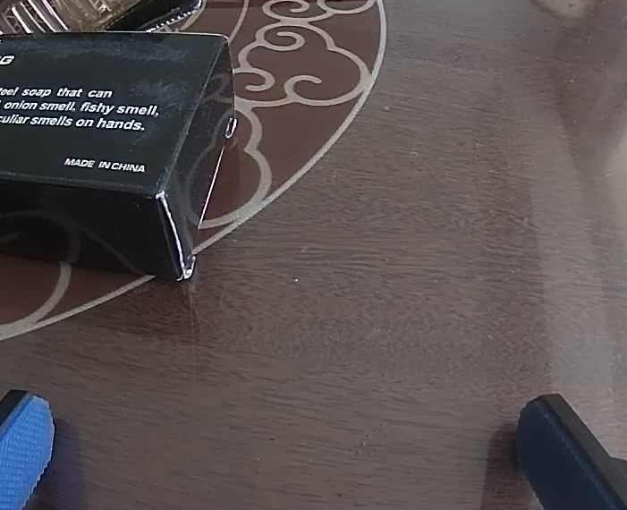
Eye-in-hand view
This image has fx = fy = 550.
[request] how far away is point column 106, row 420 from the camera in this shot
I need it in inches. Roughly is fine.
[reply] Point column 106, row 420 is at a depth of 4 inches.
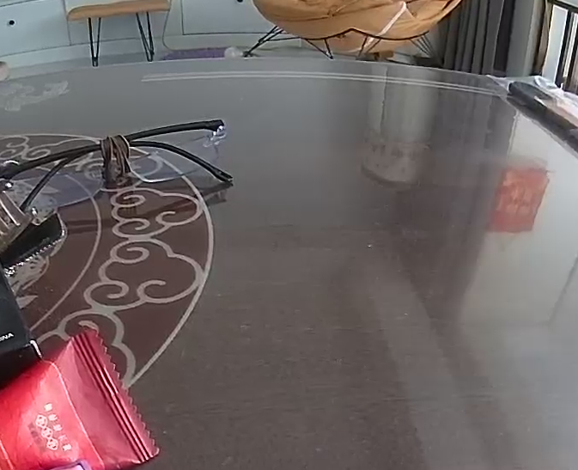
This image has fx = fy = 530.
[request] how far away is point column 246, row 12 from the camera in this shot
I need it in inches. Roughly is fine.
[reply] Point column 246, row 12 is at a depth of 105 inches.
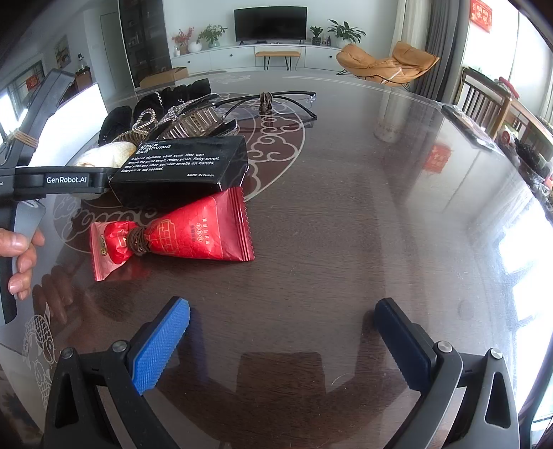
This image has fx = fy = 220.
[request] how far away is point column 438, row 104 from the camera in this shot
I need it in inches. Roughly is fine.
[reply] Point column 438, row 104 is at a depth of 15 inches.
